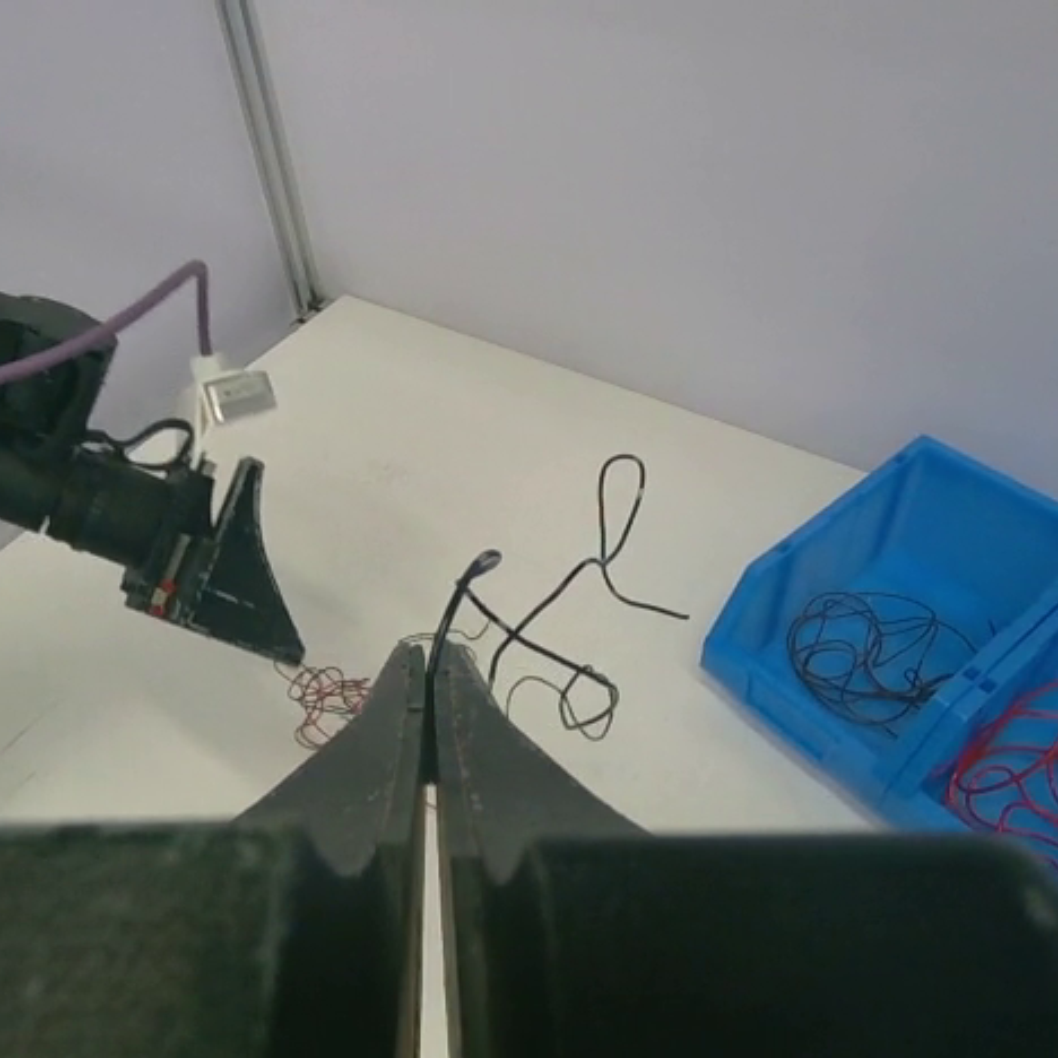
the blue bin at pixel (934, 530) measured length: 9.9 inches
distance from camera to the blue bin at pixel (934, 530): 27.2 inches
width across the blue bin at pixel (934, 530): 5.9 inches
